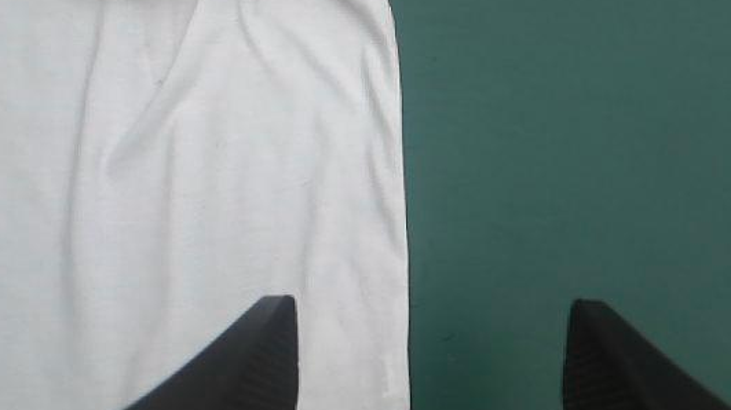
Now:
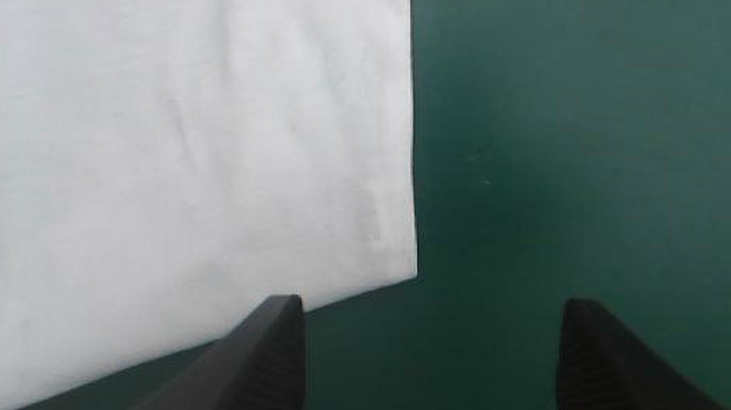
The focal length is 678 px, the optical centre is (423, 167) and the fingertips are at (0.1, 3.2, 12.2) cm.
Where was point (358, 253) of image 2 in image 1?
[375, 400]
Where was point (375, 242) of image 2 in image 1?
[385, 393]
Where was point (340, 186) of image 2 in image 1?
[366, 358]
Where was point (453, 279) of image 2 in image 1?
out of view
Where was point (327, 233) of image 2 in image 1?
[357, 387]
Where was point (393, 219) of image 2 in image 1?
[396, 378]
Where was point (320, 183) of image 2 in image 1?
[354, 356]
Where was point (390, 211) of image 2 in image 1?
[394, 373]
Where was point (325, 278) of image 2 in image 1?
out of view
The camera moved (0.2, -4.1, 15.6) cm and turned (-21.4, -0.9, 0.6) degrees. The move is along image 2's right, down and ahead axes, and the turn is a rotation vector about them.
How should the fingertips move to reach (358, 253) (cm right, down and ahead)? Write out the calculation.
In image 1: (375, 400)
Lens distortion: small
With the camera's turn undone = (375, 400) rotated by (21.4, 0.9, -0.6) degrees = (389, 138)
Disparity in y = 138 − 253 = -115 px
Pixels from centre = 138 − 167 = -29 px
Depth = (focal length × move down − pixels from centre × move ahead) ÷ disparity = (678 × (-4.1) − (-29) × 15.6) ÷ (-115) = (-2779.8 − (-452.4)) ÷ (-115) = -2327.4 ÷ (-115) = 20.2 cm
Right of the camera = (x − centre x) × depth ÷ focal length = (358 − 423) × 20.2 ÷ 678 = -1.9 cm
Down from the camera = (y − centre y) × depth ÷ focal length = (253 − 167) × 20.2 ÷ 678 = 2.6 cm
From the fingertips = (right, down, depth) − fingertips = (-1.9, 2.6, 20.2) − (0.1, 3.2, 12.2) = (-2.0, -0.6, 8.0) cm
Between the fingers? no
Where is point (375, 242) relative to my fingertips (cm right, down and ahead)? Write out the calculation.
In image 1: (385, 393)
Lens distortion: small
With the camera's turn undone = (385, 393) rotated by (21.4, 0.9, -0.6) degrees = (398, 132)
Disparity in y = 132 − 242 = -110 px
Pixels from centre = 132 − 167 = -35 px
Depth = (focal length × move down − pixels from centre × move ahead) ÷ disparity = (678 × (-4.1) − (-35) × 15.6) ÷ (-110) = (-2779.8 − (-546)) ÷ (-110) = -2233.8 ÷ (-110) = 20.3 cm
Right of the camera = (x − centre x) × depth ÷ focal length = (375 − 423) × 20.3 ÷ 678 = -1.4 cm
Down from the camera = (y − centre y) × depth ÷ focal length = (242 − 167) × 20.3 ÷ 678 = 2.2 cm
From the fingertips = (right, down, depth) − fingertips = (-1.4, 2.2, 20.3) − (0.1, 3.2, 12.2) = (-1.5, -1.0, 8.1) cm
Between the fingers? no
